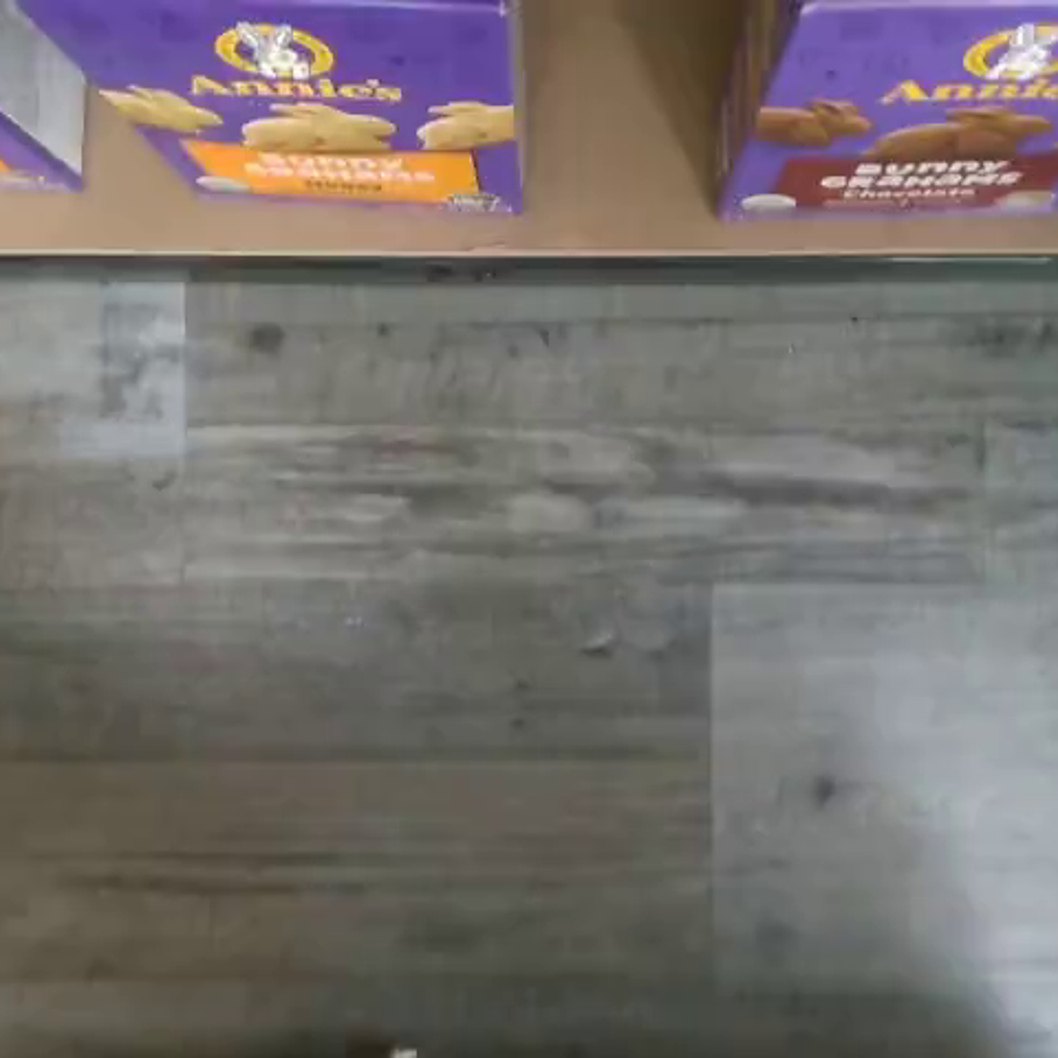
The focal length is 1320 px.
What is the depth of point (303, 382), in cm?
62.7
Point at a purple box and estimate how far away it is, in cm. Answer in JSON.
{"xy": [362, 100], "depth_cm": 42.6}
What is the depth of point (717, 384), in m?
0.62
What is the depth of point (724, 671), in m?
0.62
